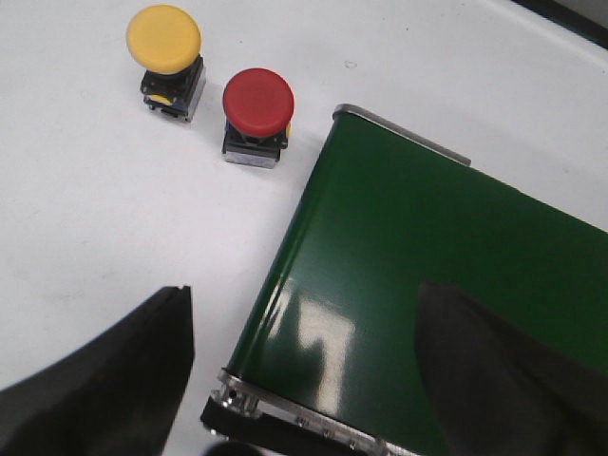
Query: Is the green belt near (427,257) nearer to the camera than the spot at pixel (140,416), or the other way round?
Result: the spot at pixel (140,416)
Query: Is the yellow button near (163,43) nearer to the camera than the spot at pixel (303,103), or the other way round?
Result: the yellow button near (163,43)
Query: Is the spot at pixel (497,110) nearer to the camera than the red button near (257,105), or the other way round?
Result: the red button near (257,105)
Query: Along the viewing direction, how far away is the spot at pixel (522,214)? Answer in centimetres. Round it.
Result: about 26 cm
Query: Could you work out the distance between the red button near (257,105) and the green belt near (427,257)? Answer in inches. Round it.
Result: about 5 in
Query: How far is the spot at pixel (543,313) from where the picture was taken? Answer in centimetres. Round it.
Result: about 25 cm
